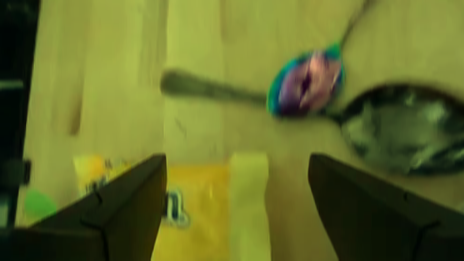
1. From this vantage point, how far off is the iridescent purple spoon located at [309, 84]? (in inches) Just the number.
5.4
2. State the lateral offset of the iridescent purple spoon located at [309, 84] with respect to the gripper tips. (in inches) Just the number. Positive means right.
1.4
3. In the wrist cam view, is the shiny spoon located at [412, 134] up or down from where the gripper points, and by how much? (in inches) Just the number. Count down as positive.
-0.3
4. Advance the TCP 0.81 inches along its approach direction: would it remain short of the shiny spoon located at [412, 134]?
no
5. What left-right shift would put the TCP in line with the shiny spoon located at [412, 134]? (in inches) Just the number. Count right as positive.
2.7
